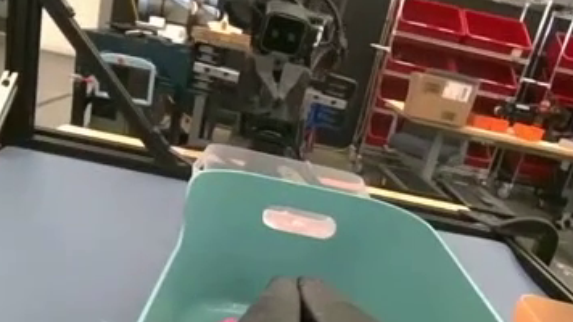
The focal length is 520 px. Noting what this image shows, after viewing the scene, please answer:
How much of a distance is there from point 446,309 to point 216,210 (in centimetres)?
18.2

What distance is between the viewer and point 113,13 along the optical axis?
463.1 centimetres

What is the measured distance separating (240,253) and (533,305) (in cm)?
24.6

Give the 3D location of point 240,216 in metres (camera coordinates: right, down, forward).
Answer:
(-0.037, 0.045, 0.415)

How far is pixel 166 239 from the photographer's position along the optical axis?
0.54 metres

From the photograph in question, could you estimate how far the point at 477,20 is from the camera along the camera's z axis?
4.11 m

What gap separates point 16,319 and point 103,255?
0.412 ft

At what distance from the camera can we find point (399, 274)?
0.40 m

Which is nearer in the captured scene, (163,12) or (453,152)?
(163,12)

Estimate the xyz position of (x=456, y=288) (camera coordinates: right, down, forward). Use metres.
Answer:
(0.104, 0.080, 0.324)

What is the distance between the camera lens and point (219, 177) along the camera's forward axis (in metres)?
0.41

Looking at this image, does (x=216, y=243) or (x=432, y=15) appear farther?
(x=432, y=15)

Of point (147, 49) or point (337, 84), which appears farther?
point (147, 49)

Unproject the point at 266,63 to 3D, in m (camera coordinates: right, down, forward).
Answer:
(-0.023, -0.104, 0.575)

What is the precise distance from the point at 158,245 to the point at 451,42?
13.024 ft

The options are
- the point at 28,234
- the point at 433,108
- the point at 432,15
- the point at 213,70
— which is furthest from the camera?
the point at 432,15

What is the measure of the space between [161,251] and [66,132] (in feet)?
1.21

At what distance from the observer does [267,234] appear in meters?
0.42

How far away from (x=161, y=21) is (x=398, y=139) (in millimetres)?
1872

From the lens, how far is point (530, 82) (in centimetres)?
400.0

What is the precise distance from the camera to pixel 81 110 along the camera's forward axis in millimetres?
2672

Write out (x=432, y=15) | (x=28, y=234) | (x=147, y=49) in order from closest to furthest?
(x=28, y=234)
(x=147, y=49)
(x=432, y=15)

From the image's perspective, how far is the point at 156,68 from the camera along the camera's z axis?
2656 mm
